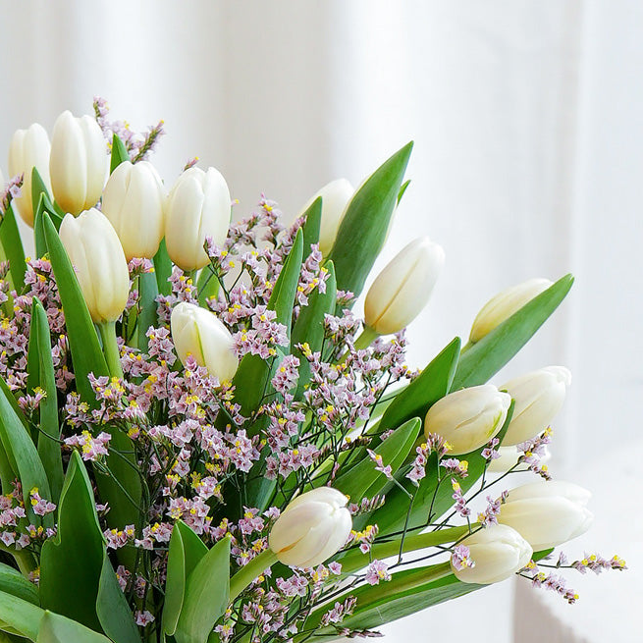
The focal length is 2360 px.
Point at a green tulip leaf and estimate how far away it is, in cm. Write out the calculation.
Location: (49, 398)
Endpoints: (33, 302), (56, 491)
Apparent span = √((56 − 33)² + (491 − 302)²) = 190 px
Actual span ≈ 8.3 cm
Depth = focal length × actual span / apparent span = 2360 × 8.3 / 190 = 103.1 cm
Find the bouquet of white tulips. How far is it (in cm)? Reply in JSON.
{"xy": [116, 434], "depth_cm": 103.6}
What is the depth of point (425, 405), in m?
1.040
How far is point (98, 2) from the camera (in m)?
1.819
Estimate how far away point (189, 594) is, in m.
1.008
